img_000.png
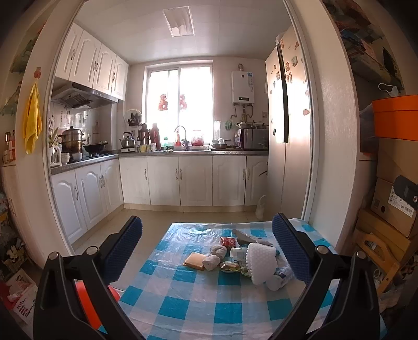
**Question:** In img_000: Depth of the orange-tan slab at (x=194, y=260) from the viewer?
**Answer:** Around 389 mm.

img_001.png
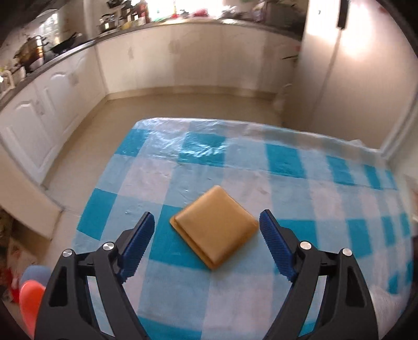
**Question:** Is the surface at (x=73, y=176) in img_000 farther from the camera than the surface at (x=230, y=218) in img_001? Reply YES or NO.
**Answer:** YES.

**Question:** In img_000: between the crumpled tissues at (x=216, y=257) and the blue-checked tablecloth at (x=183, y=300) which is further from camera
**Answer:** The crumpled tissues.

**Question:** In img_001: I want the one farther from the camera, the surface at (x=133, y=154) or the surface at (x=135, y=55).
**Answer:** The surface at (x=135, y=55).

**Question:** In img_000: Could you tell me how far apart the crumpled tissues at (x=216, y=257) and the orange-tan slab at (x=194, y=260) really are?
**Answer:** Around 61 mm.

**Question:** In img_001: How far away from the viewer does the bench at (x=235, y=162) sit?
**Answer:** Around 190 mm.

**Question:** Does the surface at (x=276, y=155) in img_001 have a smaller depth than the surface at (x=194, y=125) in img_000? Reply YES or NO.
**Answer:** YES.

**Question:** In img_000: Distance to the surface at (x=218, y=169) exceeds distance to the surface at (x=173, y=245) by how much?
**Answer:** Around 1423 mm.

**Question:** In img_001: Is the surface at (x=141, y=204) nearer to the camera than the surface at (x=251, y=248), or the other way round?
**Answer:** The surface at (x=251, y=248).

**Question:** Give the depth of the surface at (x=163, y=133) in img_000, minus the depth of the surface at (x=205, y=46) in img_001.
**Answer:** 1320 mm.

